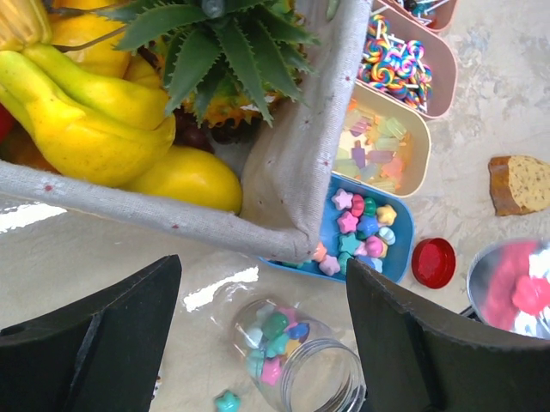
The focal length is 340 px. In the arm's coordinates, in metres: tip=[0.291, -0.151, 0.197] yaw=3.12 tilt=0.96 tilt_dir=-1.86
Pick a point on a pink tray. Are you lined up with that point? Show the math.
Pink tray: at (438, 57)
Where the gripper would land if lowered straight down: (255, 261)
Gap right in the picture ≈ 0.276 m
Gap up in the picture ≈ 0.229 m
Picture right, in the arm's axes = (cos(yaw), sin(yaw)) = (cos(3.12), sin(3.12)) = (-1.000, 0.022)
Picture up, in the arm's axes = (-sin(yaw), cos(yaw)) = (-0.022, -1.000)
Move = gap right × picture right + gap up × picture up = 0.276 × (-1.000, 0.022) + 0.229 × (-0.022, -1.000) = (-0.281, -0.223) m
New position = tip + move = (0.291, -0.151) + (-0.281, -0.223) = (0.010, -0.374) m
Distance to move = √((-0.281)² + (-0.223)²) = 0.359 m
Lined up (within 0.02 m)? 0.359 ≥ 0.02, so no
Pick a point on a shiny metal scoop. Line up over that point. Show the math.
Shiny metal scoop: at (509, 275)
Where the gripper would land if lowered straight down: (255, 261)
Gap right in the picture ≈ 0.146 m
Gap up in the picture ≈ -0.010 m
Picture right, in the arm's axes = (cos(yaw), sin(yaw)) = (cos(3.12), sin(3.12)) = (-1.000, 0.022)
Picture up, in the arm's axes = (-sin(yaw), cos(yaw)) = (-0.022, -1.000)
Move = gap right × picture right + gap up × picture up = 0.146 × (-1.000, 0.022) + (-0.010) × (-0.022, -1.000) = (-0.146, 0.013) m
New position = tip + move = (0.291, -0.151) + (-0.146, 0.013) = (0.145, -0.138) m
Distance to move = √((-0.146)² + 0.013²) = 0.147 m
Lined up before moving (within 0.02 m)? 0.147 ≥ 0.02, so no
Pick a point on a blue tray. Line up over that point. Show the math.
Blue tray: at (398, 259)
Where the gripper would land if lowered straight down: (255, 261)
Gap right in the picture ≈ 0.213 m
Gap up in the picture ≈ -0.015 m
Picture right, in the arm's axes = (cos(yaw), sin(yaw)) = (cos(3.12), sin(3.12)) = (-1.000, 0.022)
Picture up, in the arm's axes = (-sin(yaw), cos(yaw)) = (-0.022, -1.000)
Move = gap right × picture right + gap up × picture up = 0.213 × (-1.000, 0.022) + (-0.015) × (-0.022, -1.000) = (-0.213, 0.020) m
New position = tip + move = (0.291, -0.151) + (-0.213, 0.020) = (0.078, -0.131) m
Distance to move = √((-0.213)² + 0.020²) = 0.214 m
Lined up before moving (within 0.02 m)? 0.214 ≥ 0.02, so no
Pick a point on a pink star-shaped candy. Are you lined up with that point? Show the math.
Pink star-shaped candy: at (346, 222)
Where the gripper would land if lowered straight down: (255, 261)
Gap right in the picture ≈ 0.152 m
Gap up in the picture ≈ 0.024 m
Picture right, in the arm's axes = (cos(yaw), sin(yaw)) = (cos(3.12), sin(3.12)) = (-1.000, 0.022)
Picture up, in the arm's axes = (-sin(yaw), cos(yaw)) = (-0.022, -1.000)
Move = gap right × picture right + gap up × picture up = 0.152 × (-1.000, 0.022) + 0.024 × (-0.022, -1.000) = (-0.153, -0.021) m
New position = tip + move = (0.291, -0.151) + (-0.153, -0.021) = (0.138, -0.172) m
Distance to move = √((-0.153)² + (-0.021)²) = 0.154 m
Lined up (within 0.02 m)? 0.154 ≥ 0.02, so no
